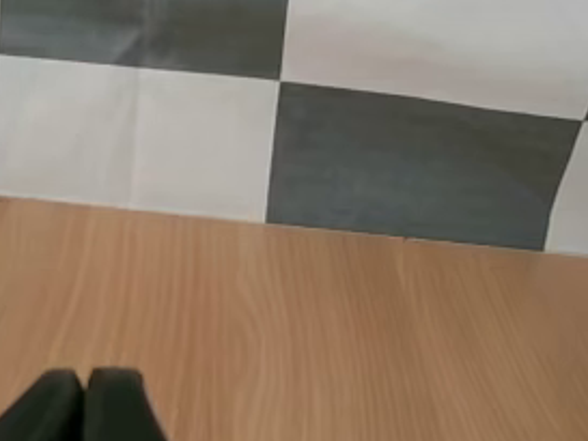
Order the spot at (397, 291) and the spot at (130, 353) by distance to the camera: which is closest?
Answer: Looks like the spot at (130, 353).
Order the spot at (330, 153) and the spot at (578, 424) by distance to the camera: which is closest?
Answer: Looks like the spot at (578, 424).
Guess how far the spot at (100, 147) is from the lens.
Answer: 45.5 centimetres or so.
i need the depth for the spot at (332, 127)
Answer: Close to 45.9 centimetres.
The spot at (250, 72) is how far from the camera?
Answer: Depth: 44.7 centimetres.
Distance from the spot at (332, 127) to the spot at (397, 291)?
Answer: Straight line: 9.4 centimetres.
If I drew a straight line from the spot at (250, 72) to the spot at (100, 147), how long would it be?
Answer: About 9.3 centimetres, straight-line.
